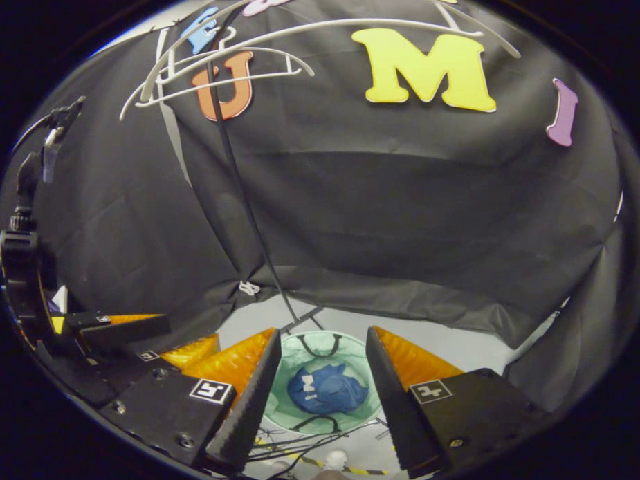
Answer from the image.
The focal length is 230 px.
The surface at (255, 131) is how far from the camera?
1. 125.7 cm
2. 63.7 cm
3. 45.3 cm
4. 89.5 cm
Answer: 2.
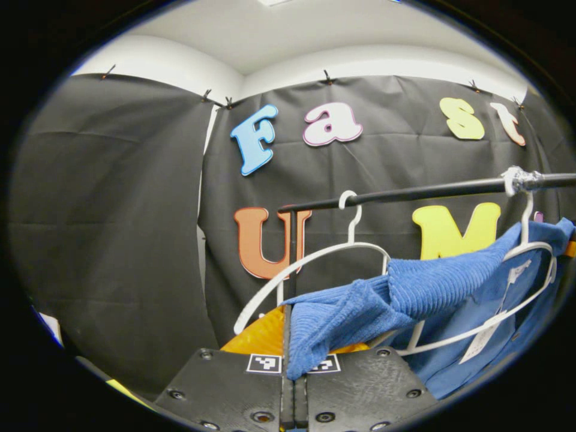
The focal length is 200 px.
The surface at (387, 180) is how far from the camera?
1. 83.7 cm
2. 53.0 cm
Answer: 2.
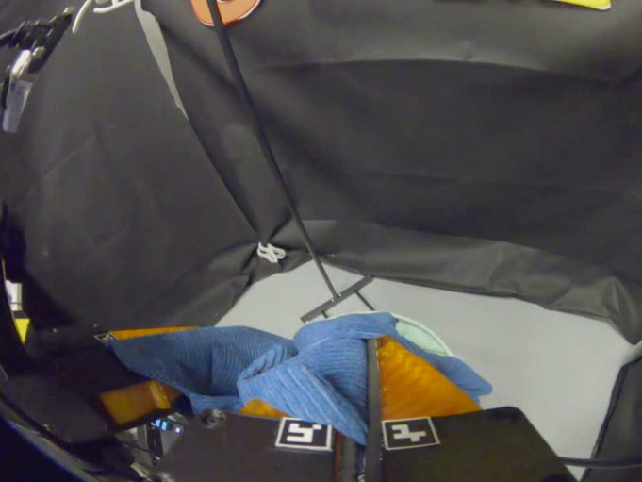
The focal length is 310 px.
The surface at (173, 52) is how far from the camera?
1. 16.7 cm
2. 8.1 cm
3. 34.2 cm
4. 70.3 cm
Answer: 4.
